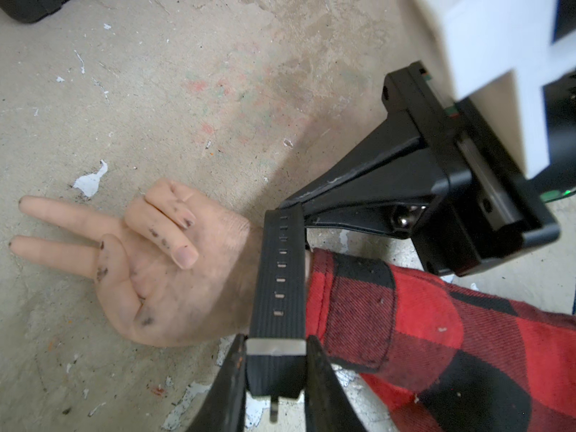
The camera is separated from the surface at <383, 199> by 117 millimeters.
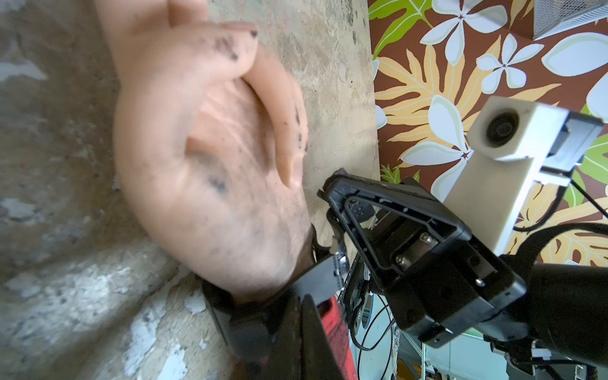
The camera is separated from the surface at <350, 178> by 136 millimeters.
